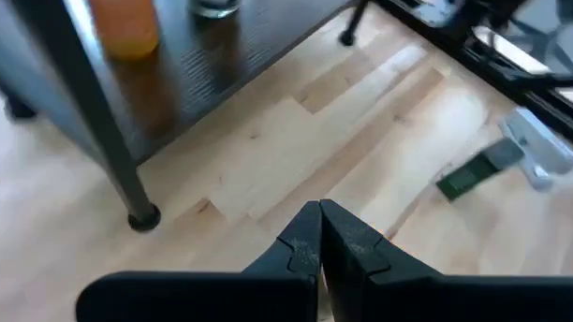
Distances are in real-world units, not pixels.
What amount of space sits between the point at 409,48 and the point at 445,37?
2.88 inches

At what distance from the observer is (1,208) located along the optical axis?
27.4cm

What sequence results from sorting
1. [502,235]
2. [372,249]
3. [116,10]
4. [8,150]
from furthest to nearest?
1. [502,235]
2. [8,150]
3. [116,10]
4. [372,249]

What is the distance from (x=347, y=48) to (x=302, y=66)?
102 millimetres

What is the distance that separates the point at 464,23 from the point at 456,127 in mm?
202

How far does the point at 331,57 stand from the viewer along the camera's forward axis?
48.3cm

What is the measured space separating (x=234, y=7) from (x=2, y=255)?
30.9 centimetres

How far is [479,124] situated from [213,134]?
41.2 cm

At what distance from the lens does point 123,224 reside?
0.29 m

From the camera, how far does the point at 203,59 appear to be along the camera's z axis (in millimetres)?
266

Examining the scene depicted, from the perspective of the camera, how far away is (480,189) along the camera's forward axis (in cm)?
40.9

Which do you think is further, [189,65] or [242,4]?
[242,4]

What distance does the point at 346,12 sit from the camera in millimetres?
559

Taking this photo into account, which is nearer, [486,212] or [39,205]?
[39,205]

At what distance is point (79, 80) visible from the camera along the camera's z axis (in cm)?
15.6

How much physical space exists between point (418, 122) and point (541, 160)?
178mm

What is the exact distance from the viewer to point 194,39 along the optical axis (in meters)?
0.28

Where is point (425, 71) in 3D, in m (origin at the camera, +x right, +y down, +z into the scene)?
(0.240, -0.154, 0.518)

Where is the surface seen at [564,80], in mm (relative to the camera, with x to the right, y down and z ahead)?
(441, -129, 474)

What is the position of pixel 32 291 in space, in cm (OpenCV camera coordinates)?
(-20.9, 10.8, 24.8)

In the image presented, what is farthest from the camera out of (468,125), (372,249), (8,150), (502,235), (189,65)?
(468,125)

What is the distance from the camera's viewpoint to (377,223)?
34.9 centimetres

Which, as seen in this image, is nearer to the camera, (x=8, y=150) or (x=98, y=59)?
(x=98, y=59)
